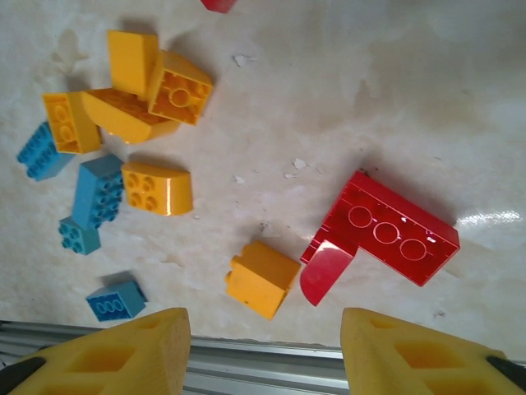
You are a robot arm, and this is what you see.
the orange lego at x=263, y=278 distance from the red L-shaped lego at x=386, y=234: 8 centimeters.
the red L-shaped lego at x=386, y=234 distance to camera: 17 centimeters.
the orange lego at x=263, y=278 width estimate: 4 centimeters.
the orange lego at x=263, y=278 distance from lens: 21 centimeters.
